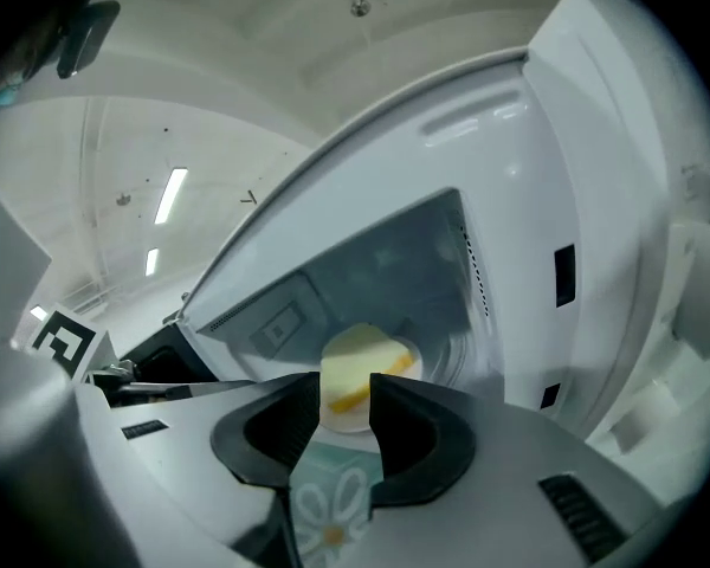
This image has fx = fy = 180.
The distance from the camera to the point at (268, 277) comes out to 9 centimeters.
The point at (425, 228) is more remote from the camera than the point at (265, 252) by 19 centimeters.
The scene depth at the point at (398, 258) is 32 centimeters.
